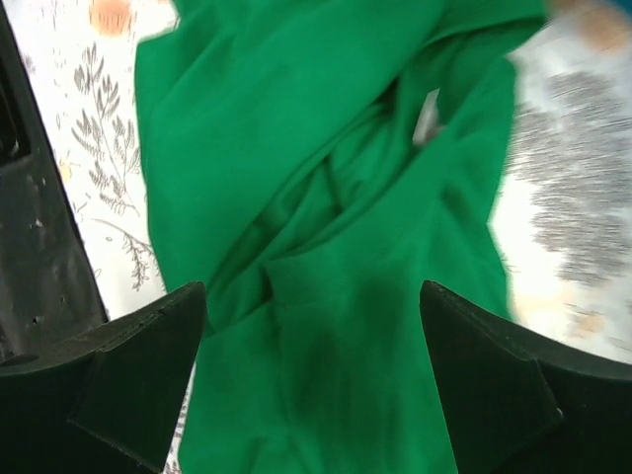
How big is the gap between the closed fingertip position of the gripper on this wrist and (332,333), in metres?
0.026

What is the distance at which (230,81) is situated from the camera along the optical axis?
19.7 centimetres

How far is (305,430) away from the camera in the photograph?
0.531 ft

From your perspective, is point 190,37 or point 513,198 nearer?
point 190,37

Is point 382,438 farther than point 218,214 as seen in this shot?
No

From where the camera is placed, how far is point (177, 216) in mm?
189

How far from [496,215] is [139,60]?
0.723 feet

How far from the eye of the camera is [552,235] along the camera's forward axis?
23.2 centimetres

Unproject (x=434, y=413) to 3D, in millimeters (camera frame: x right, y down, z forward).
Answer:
(50, 73, 163)

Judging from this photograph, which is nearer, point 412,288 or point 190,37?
point 412,288

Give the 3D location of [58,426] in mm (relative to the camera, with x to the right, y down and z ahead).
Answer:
(-44, 31, 65)

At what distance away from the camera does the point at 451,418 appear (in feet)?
0.377

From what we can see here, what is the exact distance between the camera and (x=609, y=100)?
23.6 cm

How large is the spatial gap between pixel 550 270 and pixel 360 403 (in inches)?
5.90

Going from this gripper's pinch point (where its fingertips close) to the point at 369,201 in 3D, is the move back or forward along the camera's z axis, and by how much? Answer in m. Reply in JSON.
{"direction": "forward", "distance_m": 0.028}

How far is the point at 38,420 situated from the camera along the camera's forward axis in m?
0.060

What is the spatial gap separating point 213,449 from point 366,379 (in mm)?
83

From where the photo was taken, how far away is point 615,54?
0.781 ft

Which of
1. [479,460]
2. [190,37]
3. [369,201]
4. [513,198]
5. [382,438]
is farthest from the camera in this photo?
[513,198]

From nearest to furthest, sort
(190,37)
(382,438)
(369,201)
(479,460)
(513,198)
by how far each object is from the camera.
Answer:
(479,460)
(382,438)
(369,201)
(190,37)
(513,198)

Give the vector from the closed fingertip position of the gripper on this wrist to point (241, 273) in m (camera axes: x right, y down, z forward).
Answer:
(-0.033, -0.005, 0.029)

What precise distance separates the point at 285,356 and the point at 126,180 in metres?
0.152

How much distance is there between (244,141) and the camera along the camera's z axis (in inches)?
7.28

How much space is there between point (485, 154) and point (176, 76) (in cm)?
17.5

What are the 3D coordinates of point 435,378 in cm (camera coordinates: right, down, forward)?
(4.0, 4.6, 13.0)

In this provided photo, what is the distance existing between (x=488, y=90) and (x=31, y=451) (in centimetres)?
25.0

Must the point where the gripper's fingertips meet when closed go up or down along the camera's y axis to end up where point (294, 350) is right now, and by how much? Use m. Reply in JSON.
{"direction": "down", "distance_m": 0.027}
